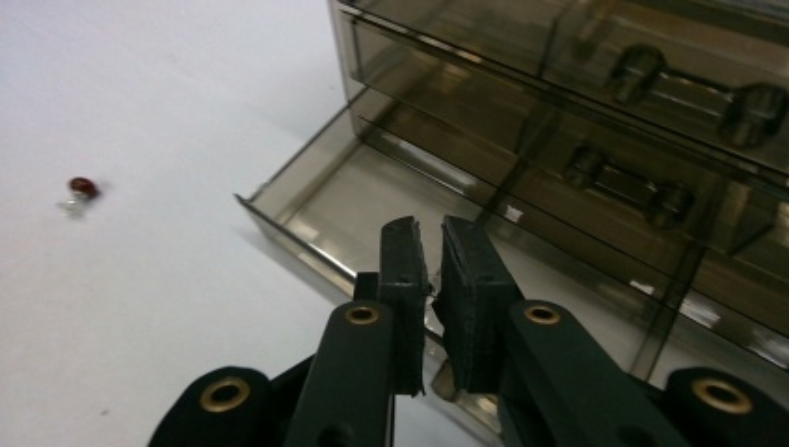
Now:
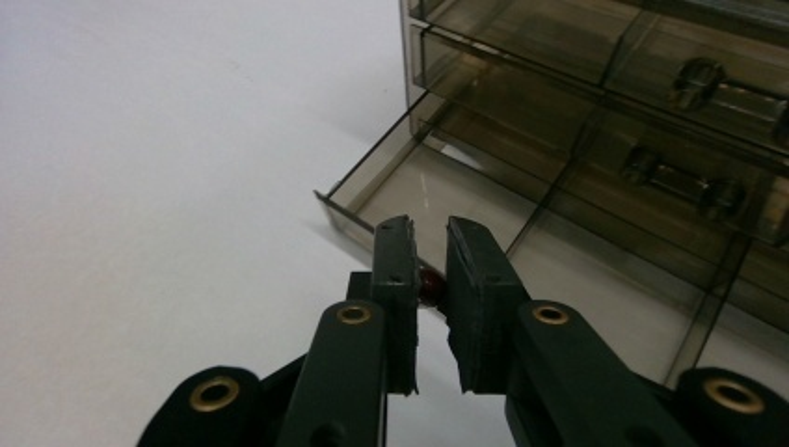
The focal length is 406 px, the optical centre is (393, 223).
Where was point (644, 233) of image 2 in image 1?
[595, 241]
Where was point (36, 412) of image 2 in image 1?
out of view
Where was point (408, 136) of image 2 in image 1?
[350, 135]
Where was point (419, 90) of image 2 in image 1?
[357, 84]
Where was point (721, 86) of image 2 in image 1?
[661, 76]
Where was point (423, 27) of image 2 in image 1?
[354, 13]
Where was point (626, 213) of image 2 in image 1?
[575, 218]
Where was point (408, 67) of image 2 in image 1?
[343, 59]
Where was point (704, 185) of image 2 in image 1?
[652, 188]
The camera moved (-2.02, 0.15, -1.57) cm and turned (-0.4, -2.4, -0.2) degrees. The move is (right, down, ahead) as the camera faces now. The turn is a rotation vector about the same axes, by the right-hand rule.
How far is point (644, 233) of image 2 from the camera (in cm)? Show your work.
Same point in image 1: (595, 241)
Lens distortion: small
With the camera's turn undone = (595, 241) rotated by (0.4, 2.4, 0.2) degrees = (617, 239)
Shift in x = 617 - 644 = -27 px
Pixels from centre = 617 - 393 = 224 px
Depth = (focal length * move right - pixels from centre * move ahead) / shift = (406 * (-2.02) - 224 * (-1.57)) / (-27) = (-820.12 - (-351.68)) / (-27) = -468.44 / (-27) = 17.3 cm
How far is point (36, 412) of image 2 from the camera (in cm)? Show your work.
Same point in image 1: out of view, so can't triangulate
Depth by eye ~ 16.5 cm
